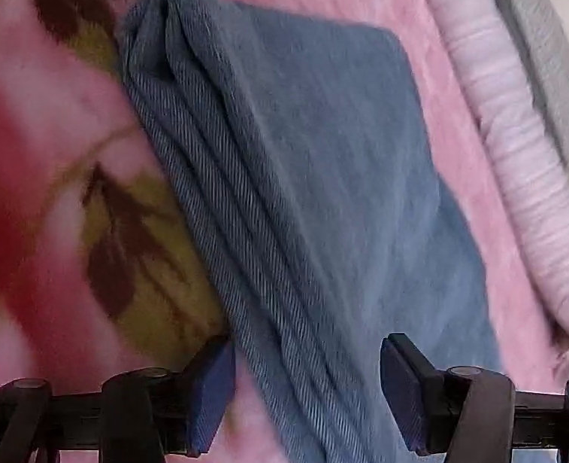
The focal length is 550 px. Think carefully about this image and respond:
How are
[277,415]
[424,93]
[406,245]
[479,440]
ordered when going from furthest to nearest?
[424,93] → [406,245] → [277,415] → [479,440]

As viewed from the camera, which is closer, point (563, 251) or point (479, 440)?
point (479, 440)

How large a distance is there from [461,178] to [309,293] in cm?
49.9

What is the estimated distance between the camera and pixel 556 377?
2.705 ft

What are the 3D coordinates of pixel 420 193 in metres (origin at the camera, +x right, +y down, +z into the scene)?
(0.071, -0.020, 0.289)

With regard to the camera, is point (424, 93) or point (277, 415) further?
point (424, 93)

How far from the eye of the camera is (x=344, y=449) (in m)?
0.16

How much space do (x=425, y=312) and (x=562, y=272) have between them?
698 mm

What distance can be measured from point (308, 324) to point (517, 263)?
0.69 metres

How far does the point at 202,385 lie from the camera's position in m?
0.10

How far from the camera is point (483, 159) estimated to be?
79.3cm

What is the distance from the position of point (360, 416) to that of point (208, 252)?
0.07m

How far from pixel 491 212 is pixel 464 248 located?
0.42m

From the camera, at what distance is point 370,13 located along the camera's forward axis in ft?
1.70

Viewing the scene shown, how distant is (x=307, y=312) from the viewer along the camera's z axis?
16.3cm

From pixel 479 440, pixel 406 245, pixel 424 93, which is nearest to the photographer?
pixel 479 440

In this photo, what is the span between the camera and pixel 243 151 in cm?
16.2

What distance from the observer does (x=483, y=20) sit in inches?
32.11

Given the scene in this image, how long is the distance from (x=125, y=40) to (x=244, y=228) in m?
0.07

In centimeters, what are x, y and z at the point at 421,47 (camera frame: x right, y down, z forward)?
(17.6, -23.7, 68.5)

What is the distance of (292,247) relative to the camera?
0.531ft

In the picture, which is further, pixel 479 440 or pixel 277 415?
pixel 277 415

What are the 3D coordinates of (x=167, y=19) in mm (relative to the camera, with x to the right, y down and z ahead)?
(-35, -64, 159)
